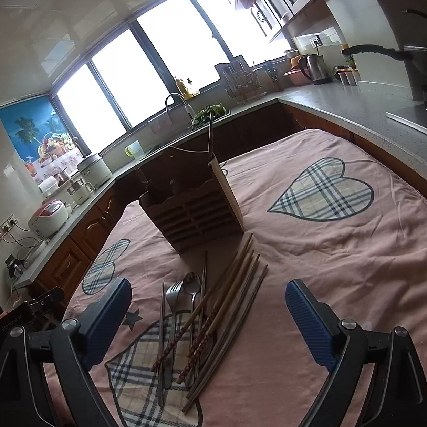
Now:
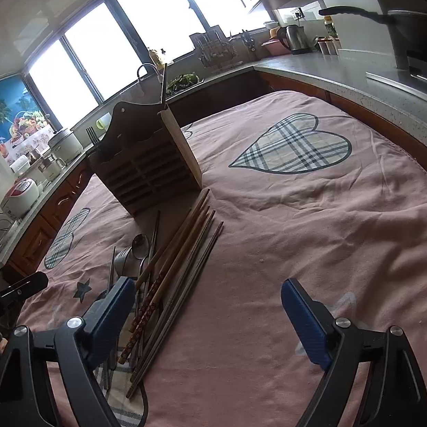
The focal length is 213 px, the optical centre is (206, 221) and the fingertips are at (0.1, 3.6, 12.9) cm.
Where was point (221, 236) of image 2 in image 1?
[266, 278]
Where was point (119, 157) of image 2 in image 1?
[171, 201]
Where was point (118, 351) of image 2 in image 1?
[175, 373]
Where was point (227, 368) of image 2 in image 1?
[273, 382]
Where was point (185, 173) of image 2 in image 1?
[231, 218]
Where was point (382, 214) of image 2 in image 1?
[395, 258]
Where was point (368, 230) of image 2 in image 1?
[384, 272]
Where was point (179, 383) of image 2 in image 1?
[232, 397]
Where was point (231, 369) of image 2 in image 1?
[276, 383]
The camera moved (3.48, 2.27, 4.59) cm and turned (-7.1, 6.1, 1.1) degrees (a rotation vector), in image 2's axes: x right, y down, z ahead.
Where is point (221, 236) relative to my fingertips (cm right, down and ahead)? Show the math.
Same point in image 1: (266, 278)
Lens distortion: too large to triangulate
Depth: about 23.8 cm
Right of the camera = (x - centre x) * depth / focal length = (221 - 206) * 23.8 / 213 = 1.7 cm
Down from the camera = (y - centre y) * depth / focal length = (236 - 221) * 23.8 / 213 = 1.7 cm
Offset = (right, down, depth) - fingertips = (1.7, 1.7, 23.8) - (0.1, 3.6, 12.9) = (1.6, -1.9, 10.9) cm
Would closing now pinch that exact spot? no
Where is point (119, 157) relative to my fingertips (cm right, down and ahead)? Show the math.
Same point in image 1: (171, 201)
Lens distortion: too large to triangulate
Depth: about 29.1 cm
Right of the camera: about -13.2 cm
Down from the camera: about -9.8 cm
Offset = (right, down, depth) - fingertips = (-13.2, -9.8, 29.1) - (0.1, 3.6, 12.9) = (-13.3, -13.4, 16.2) cm
Would closing now pinch that exact spot? no
